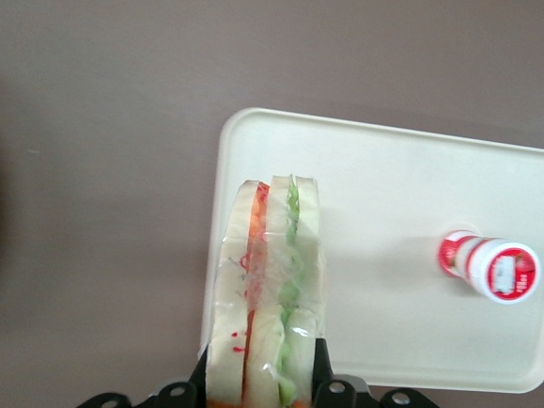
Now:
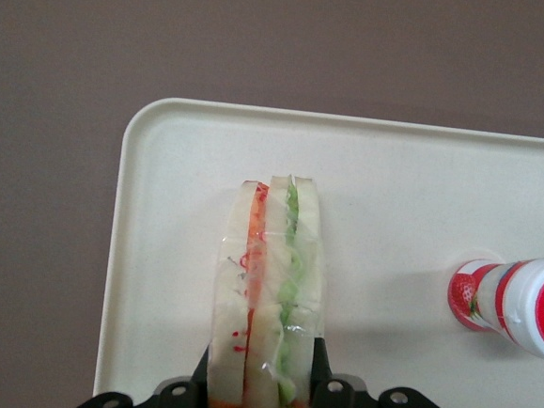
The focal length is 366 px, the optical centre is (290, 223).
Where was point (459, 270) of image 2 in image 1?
[448, 237]
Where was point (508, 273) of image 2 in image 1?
[476, 246]
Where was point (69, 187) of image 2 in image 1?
[179, 170]
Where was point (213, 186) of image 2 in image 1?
[281, 173]
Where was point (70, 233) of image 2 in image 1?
[182, 203]
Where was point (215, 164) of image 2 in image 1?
[282, 157]
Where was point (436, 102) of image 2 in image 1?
[446, 112]
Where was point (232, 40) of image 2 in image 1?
[296, 59]
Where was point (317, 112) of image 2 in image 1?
[356, 118]
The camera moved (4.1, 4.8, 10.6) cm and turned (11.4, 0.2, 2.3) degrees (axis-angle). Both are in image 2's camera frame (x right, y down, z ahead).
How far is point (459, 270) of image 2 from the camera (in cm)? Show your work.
Same point in image 1: (448, 237)
Lens distortion: small
With the camera's turn undone = (448, 237) rotated by (-11.4, -0.2, -2.3) degrees = (453, 305)
Shift in y = 305 − 270 = 35 px
Pixels from centre = 305 − 223 = 82 px
Depth = (focal length × move down − pixels from centre × move ahead) ÷ shift = (366 × 4.8 − 82 × 10.6) ÷ 35 = (1756.8 − 869.2) ÷ 35 = 887.6 ÷ 35 = 25.4 cm
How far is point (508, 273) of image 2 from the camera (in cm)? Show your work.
Same point in image 1: (476, 246)
Lens distortion: small
With the camera's turn undone = (476, 246) rotated by (-11.4, -0.2, -2.3) degrees = (482, 313)
Shift in y = 313 − 273 = 40 px
Pixels from centre = 313 − 223 = 90 px
Depth = (focal length × move down − pixels from centre × move ahead) ÷ shift = (366 × 4.8 − 90 × 10.6) ÷ 40 = (1756.8 − 954) ÷ 40 = 802.8 ÷ 40 = 20.1 cm
